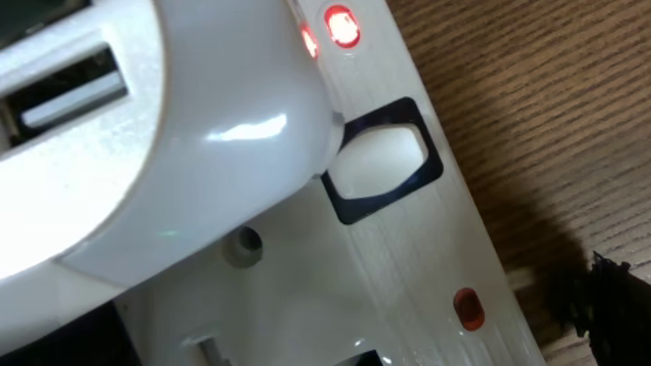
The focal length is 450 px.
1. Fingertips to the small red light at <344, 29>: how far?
5.4 centimetres.
